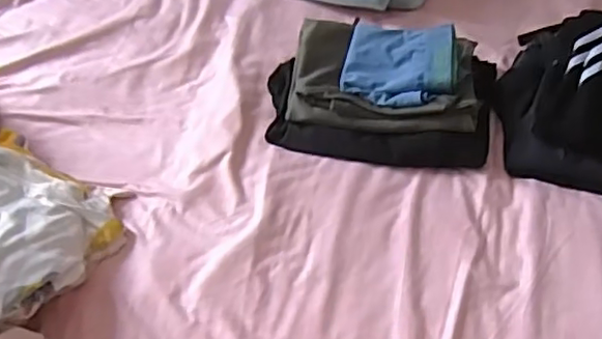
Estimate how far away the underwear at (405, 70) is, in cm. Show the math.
Opposite edges: (341, 67), (457, 67)
Real span ~ 14.9 cm
Span in the image = 457 - 341 = 116 px
Focal length ~ 630 px
Depth = focal length * real span / span in the image = 630 * 14.9 / 116 = 80.9 cm
